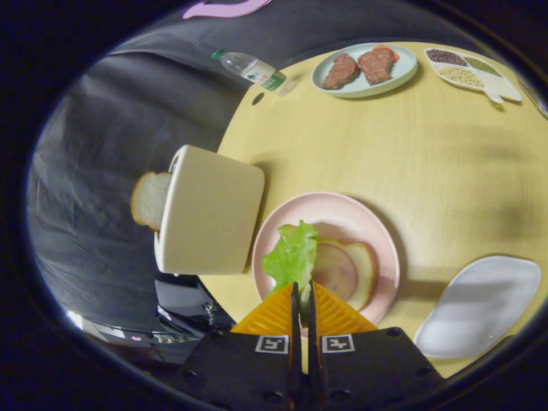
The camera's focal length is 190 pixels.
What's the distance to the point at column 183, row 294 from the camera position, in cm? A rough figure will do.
approximately 82 centimeters
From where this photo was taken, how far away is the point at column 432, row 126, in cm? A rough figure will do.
approximately 14 centimeters
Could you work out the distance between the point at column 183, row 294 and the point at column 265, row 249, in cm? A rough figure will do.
approximately 87 centimeters
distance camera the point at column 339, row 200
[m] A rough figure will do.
approximately 0.20 meters
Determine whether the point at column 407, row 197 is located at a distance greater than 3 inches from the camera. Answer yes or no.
yes
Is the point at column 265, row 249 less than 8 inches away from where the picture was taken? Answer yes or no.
no
